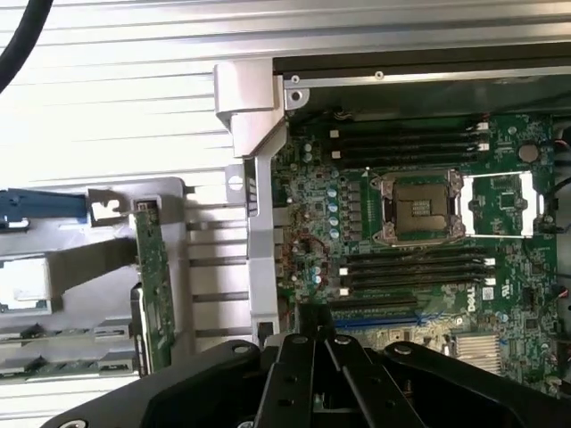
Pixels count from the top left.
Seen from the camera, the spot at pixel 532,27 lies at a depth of 36.9 centimeters.
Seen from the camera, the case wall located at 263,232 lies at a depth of 22.6 centimeters.
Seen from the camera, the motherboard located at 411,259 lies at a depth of 36.6 centimeters.
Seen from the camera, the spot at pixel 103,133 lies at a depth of 37.5 centimeters.
